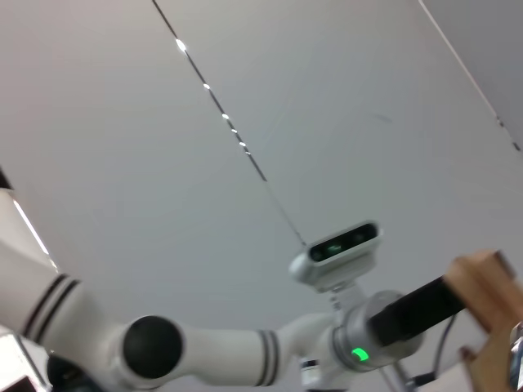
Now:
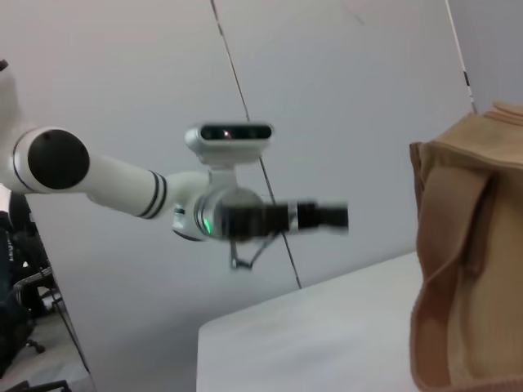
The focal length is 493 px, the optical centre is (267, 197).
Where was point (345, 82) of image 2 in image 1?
[380, 177]
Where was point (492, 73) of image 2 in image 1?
out of view
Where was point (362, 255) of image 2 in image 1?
[449, 345]
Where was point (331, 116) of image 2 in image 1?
[376, 213]
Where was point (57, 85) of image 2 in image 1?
[114, 258]
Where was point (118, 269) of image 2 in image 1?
out of view
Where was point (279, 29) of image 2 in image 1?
[303, 147]
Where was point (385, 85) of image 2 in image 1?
[422, 168]
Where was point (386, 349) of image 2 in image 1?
out of view
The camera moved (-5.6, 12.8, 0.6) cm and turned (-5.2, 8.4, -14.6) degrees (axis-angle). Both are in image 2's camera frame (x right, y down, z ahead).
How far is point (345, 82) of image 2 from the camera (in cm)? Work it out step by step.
In image 1: (380, 177)
Lens distortion: small
Without the rotation = (380, 177) rotated by (5.2, -8.4, 14.6) degrees = (314, 153)
Disparity in y = 153 − 82 = 71 px
Pixels from centre = 153 − 197 = -44 px
Depth = (focal length × move down − pixels from centre × move ahead) ÷ disparity = (493 × 12.8 − (-44) × 0.6) ÷ 71 = (6310.4 − (-26.4)) ÷ 71 = 6336.8 ÷ 71 = 89.3 cm
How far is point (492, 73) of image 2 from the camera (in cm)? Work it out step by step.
In image 1: out of view, so can't triangulate
Depth ≈ 90.3 cm
